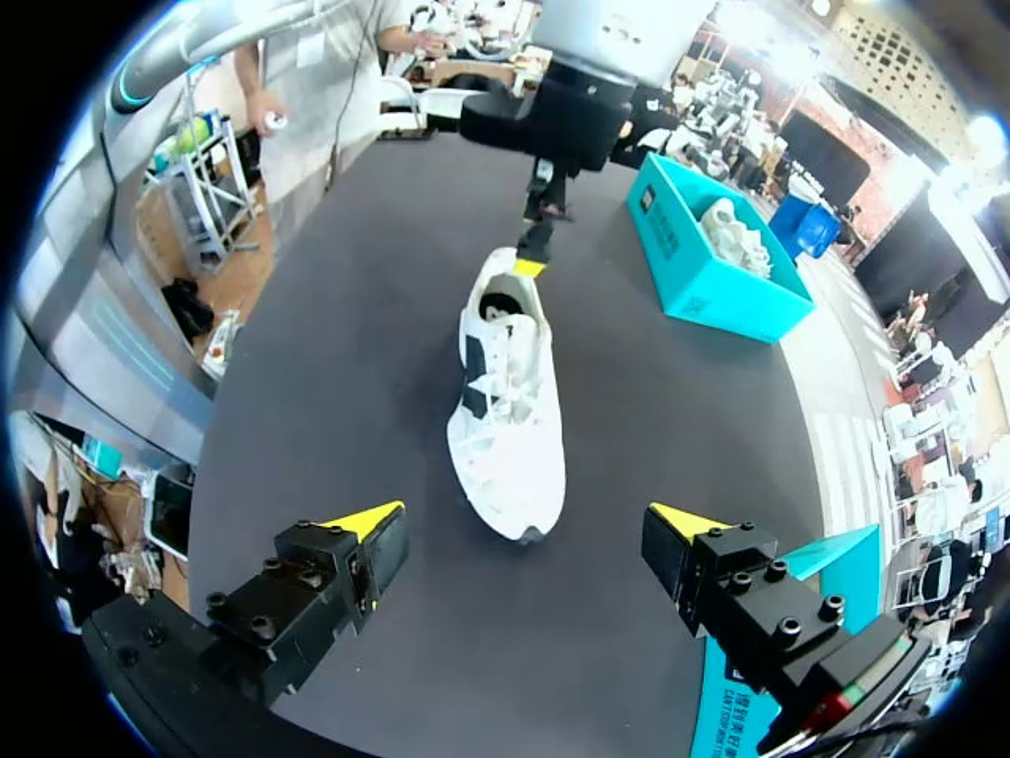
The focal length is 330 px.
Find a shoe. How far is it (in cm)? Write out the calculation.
Position in the image: (515, 395)
Edges: (463, 386), (556, 381)
Apparent span = sqrt((556 - 463)**2 + (386 - 381)**2) = 93 px
Physical span ~ 8.6 cm
Distance from the camera = focal length * physical span / apparent span = 330 * 8.6 / 93 = 30.5 cm
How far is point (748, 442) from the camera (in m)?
0.429
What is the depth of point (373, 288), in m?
0.413
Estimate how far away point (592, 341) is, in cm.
44.4
